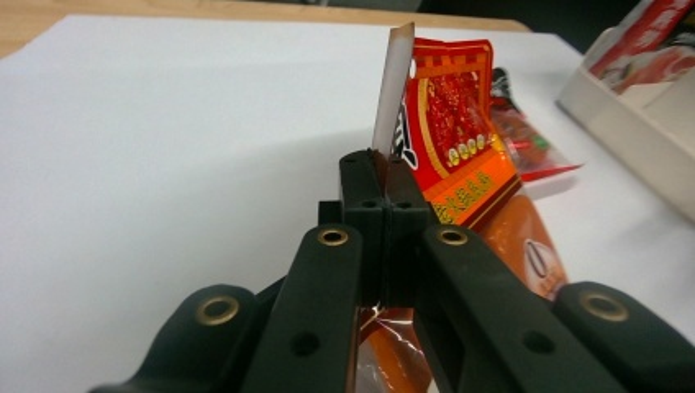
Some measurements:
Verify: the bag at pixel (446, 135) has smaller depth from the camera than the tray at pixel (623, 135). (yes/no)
yes
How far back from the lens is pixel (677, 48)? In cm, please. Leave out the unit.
39.7
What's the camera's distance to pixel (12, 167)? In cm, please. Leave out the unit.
18.6
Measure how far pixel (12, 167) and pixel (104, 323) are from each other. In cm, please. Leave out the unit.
10.4
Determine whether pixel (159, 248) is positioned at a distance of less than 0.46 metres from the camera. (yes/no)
yes
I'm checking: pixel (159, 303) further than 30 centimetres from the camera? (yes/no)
no
